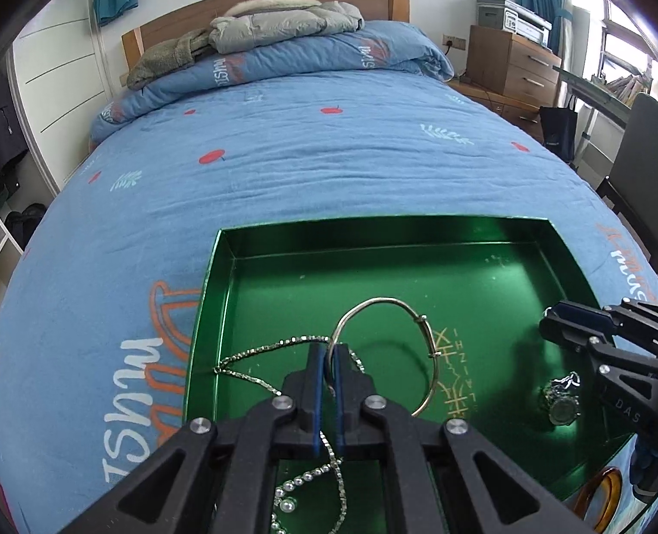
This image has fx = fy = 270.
Compare the depth of pixel (x=314, y=319) and pixel (x=204, y=434). Which is farther?
pixel (x=314, y=319)

What is the distance between the camera and the green metal tray at pixel (x=220, y=266)?
Maybe 17.7 centimeters.

What's the distance to pixel (x=273, y=402) from the camera position?
The camera is 7.6 centimeters from pixel (x=273, y=402).

How far does pixel (x=355, y=327) lie from the point of view of this shot?
16.7 centimeters from the camera.

From the camera, how far is pixel (x=395, y=66)?
Its depth is about 81.1 centimeters.

